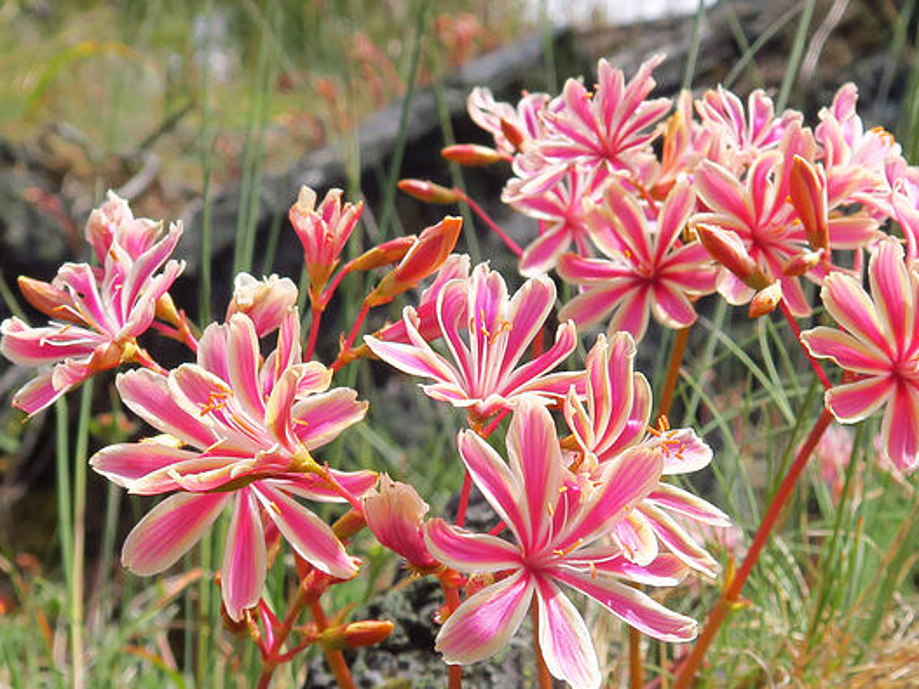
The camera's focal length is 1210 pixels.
Query: Depth reading at the flower petal @ (567, 639)? I need it in centimetres.
Result: 13.6 cm
Query: Guess how far the flower cluster @ (773, 243) is from the lens. I need it in centimetres.
Result: 16.8 cm
Query: What is the true 3D distance from the flower petal @ (567, 639) to the reddish flower stem @ (714, 628)? I need it in centimetres.
Result: 5.1 cm
Query: Which is further off, the reddish flower stem @ (714, 628) or the pink and white striped flower @ (238, 457)?
Result: The reddish flower stem
